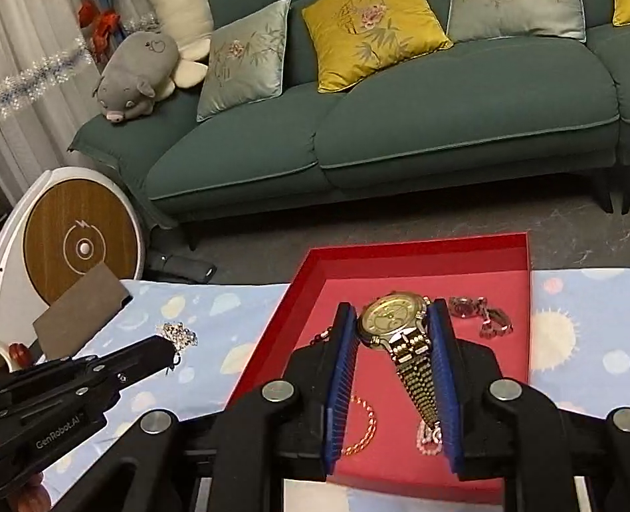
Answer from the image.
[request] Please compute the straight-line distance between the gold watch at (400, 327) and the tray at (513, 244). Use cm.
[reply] 28.2cm
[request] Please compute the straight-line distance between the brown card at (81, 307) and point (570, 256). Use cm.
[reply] 102.3cm
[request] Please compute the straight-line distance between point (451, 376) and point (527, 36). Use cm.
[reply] 113.8cm
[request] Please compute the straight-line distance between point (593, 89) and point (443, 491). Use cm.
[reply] 78.7cm
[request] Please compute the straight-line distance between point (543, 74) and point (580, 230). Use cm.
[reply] 39.4cm
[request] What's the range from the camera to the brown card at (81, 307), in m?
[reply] 0.664m
